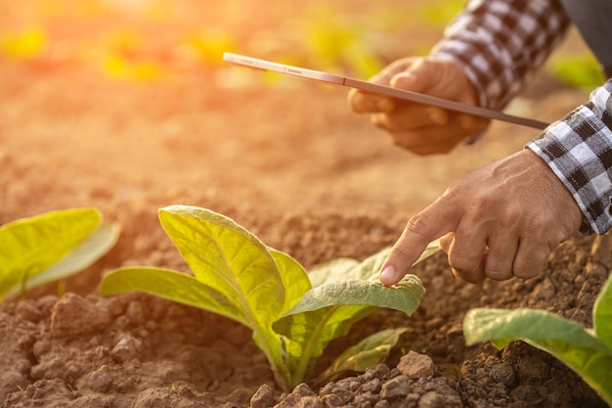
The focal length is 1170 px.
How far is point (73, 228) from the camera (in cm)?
98.6
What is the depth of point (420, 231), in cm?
79.6
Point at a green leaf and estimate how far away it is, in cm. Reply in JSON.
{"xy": [240, 272], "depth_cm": 84.5}
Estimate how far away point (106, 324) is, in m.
0.928
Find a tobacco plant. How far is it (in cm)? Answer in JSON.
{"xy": [271, 291], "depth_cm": 85.5}
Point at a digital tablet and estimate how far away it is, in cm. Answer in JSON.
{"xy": [378, 88], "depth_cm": 88.4}
